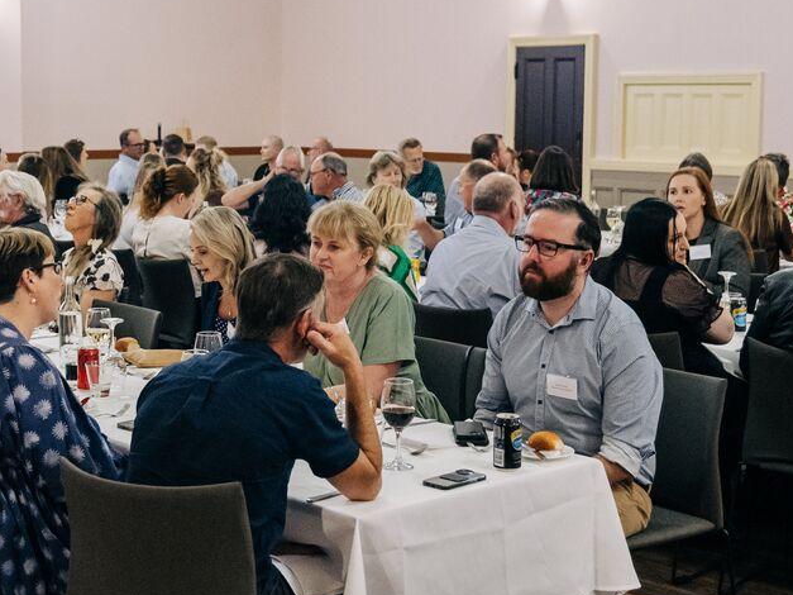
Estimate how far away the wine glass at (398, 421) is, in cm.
360.4
